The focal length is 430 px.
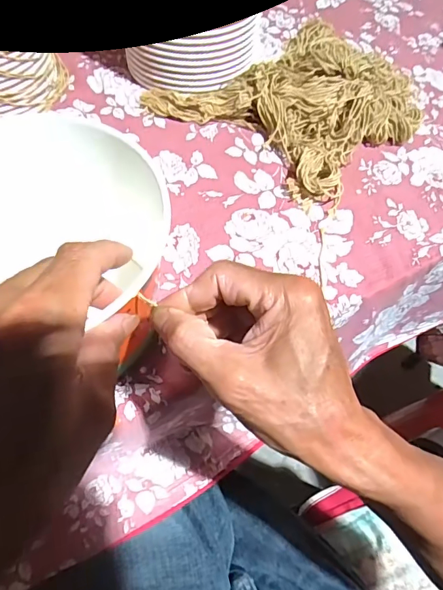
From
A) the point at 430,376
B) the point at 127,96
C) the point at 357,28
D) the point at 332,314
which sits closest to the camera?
the point at 332,314

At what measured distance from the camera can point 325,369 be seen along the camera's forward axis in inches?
8.43

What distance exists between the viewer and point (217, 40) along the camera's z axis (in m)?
0.53

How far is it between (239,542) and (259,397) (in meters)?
0.32

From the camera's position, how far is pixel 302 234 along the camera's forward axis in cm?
42.2

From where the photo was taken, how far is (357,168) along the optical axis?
46.9 centimetres

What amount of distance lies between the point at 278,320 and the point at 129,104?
0.41 meters

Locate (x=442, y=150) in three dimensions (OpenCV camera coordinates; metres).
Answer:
(0.251, -0.165, 0.491)

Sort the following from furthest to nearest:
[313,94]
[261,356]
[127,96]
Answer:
[127,96]
[313,94]
[261,356]

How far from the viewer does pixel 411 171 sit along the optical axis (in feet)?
1.55

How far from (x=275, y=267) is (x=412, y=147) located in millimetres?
239

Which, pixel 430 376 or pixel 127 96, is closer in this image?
pixel 127 96

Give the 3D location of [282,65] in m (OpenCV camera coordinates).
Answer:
(0.071, -0.265, 0.498)

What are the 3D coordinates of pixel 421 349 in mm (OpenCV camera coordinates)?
(482, 131, 1038)

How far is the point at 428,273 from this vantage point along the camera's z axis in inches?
16.76

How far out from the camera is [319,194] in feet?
1.41

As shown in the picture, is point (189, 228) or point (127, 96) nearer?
point (189, 228)

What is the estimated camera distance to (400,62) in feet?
1.91

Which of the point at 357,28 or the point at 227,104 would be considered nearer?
the point at 227,104

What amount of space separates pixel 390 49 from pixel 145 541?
0.67 meters

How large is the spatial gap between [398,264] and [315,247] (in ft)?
0.25

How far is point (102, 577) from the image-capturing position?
0.40m

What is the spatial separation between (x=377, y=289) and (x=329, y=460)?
214 mm
